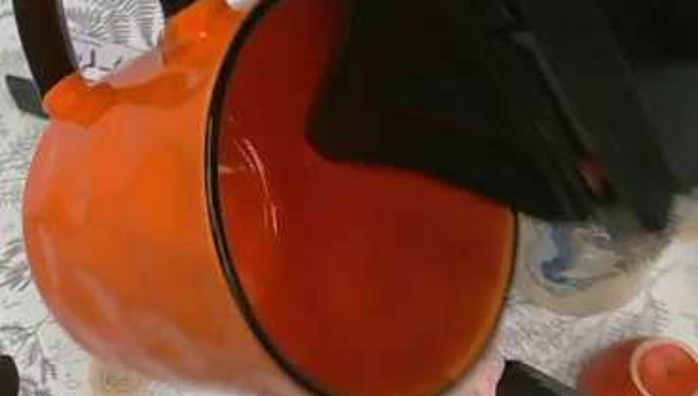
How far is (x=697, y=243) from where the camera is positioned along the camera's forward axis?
1.749 feet

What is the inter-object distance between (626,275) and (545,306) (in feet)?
0.199

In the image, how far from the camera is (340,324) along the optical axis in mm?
203

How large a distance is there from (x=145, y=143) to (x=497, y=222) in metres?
0.085

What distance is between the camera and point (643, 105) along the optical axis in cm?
12.2

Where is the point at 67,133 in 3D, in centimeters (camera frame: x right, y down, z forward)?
(-6.1, -1.4, 17.1)

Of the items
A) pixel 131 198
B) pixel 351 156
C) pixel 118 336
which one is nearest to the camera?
pixel 131 198

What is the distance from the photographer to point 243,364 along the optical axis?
0.471 ft

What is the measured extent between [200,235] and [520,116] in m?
0.057

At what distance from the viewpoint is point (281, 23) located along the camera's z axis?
17.0 cm

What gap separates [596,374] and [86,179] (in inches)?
14.79

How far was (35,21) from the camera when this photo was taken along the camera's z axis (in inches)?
6.46

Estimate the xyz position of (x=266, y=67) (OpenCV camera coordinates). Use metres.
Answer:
(-0.019, -0.030, 0.189)

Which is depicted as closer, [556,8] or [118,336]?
[556,8]

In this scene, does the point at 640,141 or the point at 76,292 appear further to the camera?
the point at 76,292

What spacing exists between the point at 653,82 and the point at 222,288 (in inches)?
2.84

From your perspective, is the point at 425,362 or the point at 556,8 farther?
the point at 425,362

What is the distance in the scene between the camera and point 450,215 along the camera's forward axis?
0.199m

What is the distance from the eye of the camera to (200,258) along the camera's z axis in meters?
0.136

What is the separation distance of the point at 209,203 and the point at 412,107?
61mm

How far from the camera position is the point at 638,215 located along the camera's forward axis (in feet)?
0.458

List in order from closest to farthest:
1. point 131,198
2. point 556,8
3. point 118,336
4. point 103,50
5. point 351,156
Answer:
point 556,8, point 131,198, point 118,336, point 351,156, point 103,50

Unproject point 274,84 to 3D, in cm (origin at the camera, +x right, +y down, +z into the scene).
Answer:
(-1.8, -2.7, 19.6)
